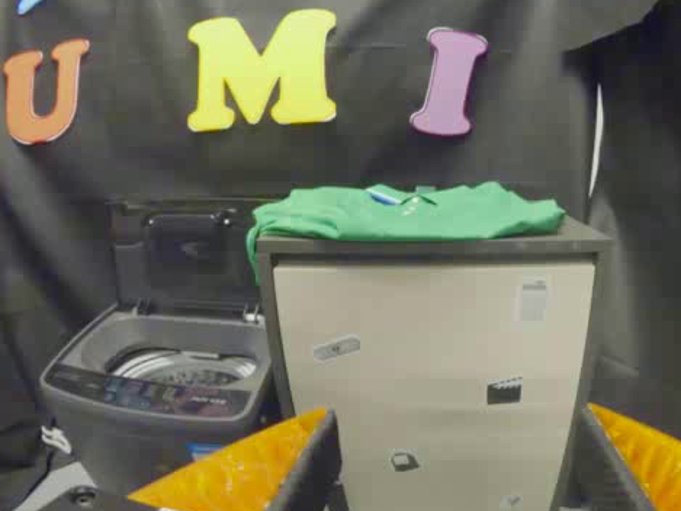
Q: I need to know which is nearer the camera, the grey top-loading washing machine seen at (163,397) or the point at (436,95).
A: grey top-loading washing machine seen at (163,397)
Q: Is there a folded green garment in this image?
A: Yes
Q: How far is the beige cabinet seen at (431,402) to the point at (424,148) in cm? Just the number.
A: 73.6
